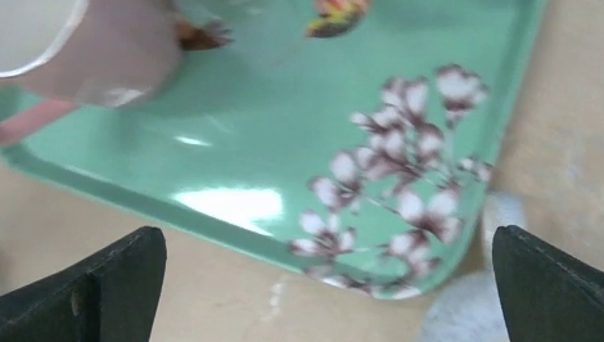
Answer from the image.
- Estimate the depth separation of the spot at pixel (147, 220) relative to the spot at pixel (12, 34). (Unit: mm)
= 83
- Depth of the spot at pixel (233, 293) from the viewer? (Unit: mm)
= 331
- What is the depth value of the spot at pixel (79, 282)? (Unit: mm)
= 104
- how about the spot at pixel (52, 306), is it farther than 50 millimeters from the camera
Return a boolean.
= true
- Need depth of the spot at pixel (584, 162) from the camera. (Unit: mm)
= 293
- Kindly provide the distance between the spot at pixel (138, 58) and the spot at pixel (233, 293). (Unit: mm)
= 142
- How far does the camera sit from the spot at pixel (138, 58)? (Unit: mm)
= 287
